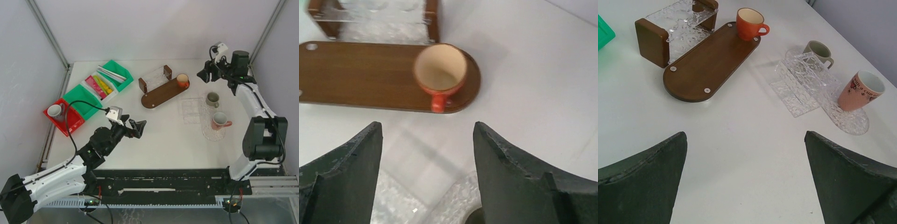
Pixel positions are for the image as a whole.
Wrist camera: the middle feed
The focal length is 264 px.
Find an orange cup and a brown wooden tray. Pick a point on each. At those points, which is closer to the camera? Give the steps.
Orange cup: at (440, 72), depth ≈ 31.5 cm
Brown wooden tray: at (347, 76), depth ≈ 38.3 cm
Compare the depths: 31.5 < 38.3
Answer: orange cup
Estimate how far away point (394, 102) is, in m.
0.364
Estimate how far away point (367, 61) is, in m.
0.389
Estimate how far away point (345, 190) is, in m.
0.082
